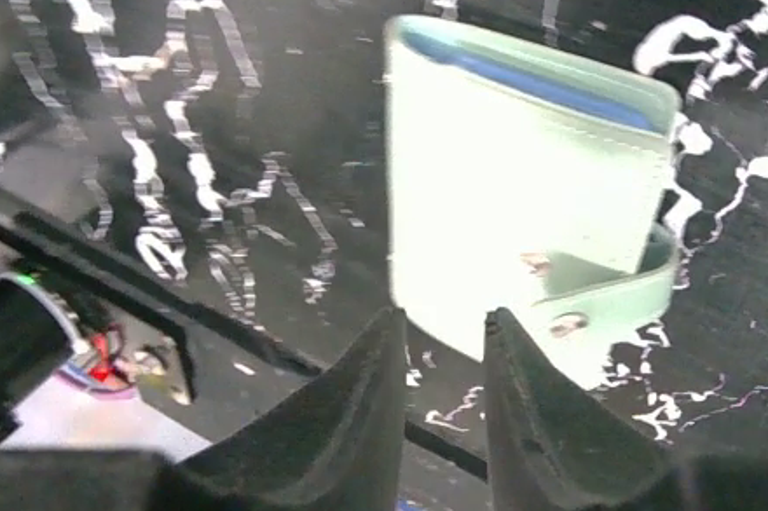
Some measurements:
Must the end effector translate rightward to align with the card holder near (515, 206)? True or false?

True.

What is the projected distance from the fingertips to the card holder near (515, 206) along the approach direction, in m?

0.058 metres.

